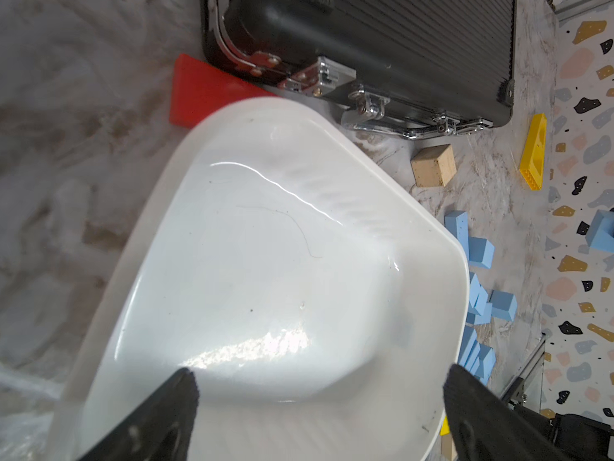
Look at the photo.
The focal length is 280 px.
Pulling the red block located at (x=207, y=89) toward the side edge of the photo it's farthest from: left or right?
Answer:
right
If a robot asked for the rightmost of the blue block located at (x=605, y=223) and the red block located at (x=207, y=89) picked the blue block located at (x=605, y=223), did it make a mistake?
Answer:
no
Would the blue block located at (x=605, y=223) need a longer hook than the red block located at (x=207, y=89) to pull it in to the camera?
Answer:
yes
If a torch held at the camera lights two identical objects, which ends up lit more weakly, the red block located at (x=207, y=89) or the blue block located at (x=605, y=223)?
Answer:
the blue block
